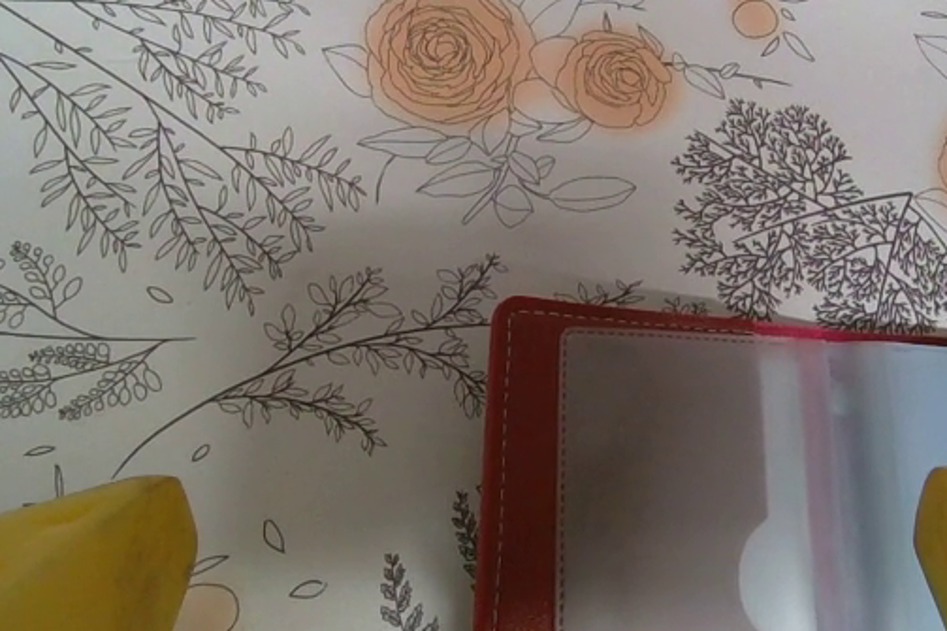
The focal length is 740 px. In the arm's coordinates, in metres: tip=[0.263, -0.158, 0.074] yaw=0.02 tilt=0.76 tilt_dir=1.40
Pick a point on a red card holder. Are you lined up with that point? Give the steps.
Red card holder: pixel (520, 616)
Going straight down, the gripper lands at: (509, 489)
Offset right in the image: about 0.002 m
Offset up in the image: about -0.022 m
Image right, in the arm's axes = (cos(yaw), sin(yaw)) = (cos(0.02), sin(0.02)) = (1.000, 0.020)
Image up, in the arm's axes = (-sin(yaw), cos(yaw)) = (-0.020, 1.000)
Move = offset right * image right + offset up * image up = 0.002 * (1.000, 0.020) + (-0.022) * (-0.020, 1.000) = (0.002, -0.022) m
New position = tip + move = (0.263, -0.158) + (0.002, -0.022) = (0.265, -0.180) m
Distance to move = sqrt(0.002^2 + (-0.022)^2) = 0.022 m
Lined up (within 0.02 m)? 0.022 >= 0.02, so no
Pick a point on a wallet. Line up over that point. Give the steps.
Wallet: pixel (699, 494)
Going straight down, the gripper lands at: (509, 489)
Offset right in the image: about 0.039 m
Offset up in the image: about -0.002 m
Image right, in the arm's axes = (cos(yaw), sin(yaw)) = (cos(0.02), sin(0.02)) = (1.000, 0.020)
Image up, in the arm's axes = (-sin(yaw), cos(yaw)) = (-0.020, 1.000)
Move = offset right * image right + offset up * image up = 0.039 * (1.000, 0.020) + (-0.002) * (-0.020, 1.000) = (0.039, -0.001) m
New position = tip + move = (0.263, -0.158) + (0.039, -0.001) = (0.302, -0.159) m
Distance to move = sqrt(0.039^2 + (-0.001)^2) = 0.039 m
Lined up before the move (within 0.02 m)? 0.039 >= 0.02, so no
